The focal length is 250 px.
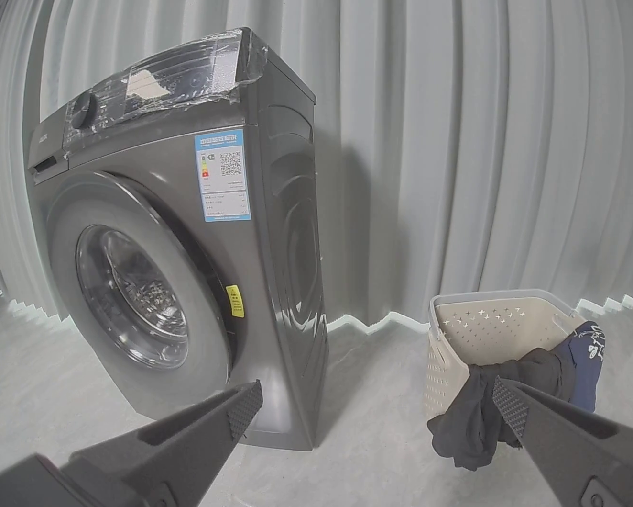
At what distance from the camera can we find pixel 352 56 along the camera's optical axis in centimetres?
66.4

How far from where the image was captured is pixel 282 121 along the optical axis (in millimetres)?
383

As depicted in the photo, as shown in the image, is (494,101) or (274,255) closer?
(274,255)

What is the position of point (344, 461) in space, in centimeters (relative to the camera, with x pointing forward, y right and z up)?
(51.0, 4.5, -52.2)

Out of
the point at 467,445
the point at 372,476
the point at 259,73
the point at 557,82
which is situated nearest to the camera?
the point at 259,73

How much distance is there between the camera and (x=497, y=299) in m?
0.533

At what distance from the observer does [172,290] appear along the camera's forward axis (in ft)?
1.178

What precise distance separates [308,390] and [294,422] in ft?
0.274

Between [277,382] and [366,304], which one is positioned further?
[366,304]

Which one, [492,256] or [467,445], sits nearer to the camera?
[467,445]

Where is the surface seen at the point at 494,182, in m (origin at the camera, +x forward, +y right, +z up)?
(0.684, 0.590, 0.249)

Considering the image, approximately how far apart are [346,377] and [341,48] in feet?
3.580

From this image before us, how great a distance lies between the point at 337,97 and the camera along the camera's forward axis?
73.3 centimetres

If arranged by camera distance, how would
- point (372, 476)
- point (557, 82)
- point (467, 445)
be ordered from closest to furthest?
point (467, 445), point (372, 476), point (557, 82)

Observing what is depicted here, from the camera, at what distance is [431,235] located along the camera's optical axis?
799mm

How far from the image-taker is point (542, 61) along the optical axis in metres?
0.493

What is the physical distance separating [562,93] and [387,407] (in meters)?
1.293

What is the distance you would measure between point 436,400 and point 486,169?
2.395 feet

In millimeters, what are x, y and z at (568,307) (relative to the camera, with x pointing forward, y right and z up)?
(409, 617, -137)

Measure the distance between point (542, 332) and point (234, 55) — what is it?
0.886 metres

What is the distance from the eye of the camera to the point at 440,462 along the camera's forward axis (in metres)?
0.448

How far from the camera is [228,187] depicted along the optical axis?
0.307 meters

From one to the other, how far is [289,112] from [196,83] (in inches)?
7.32
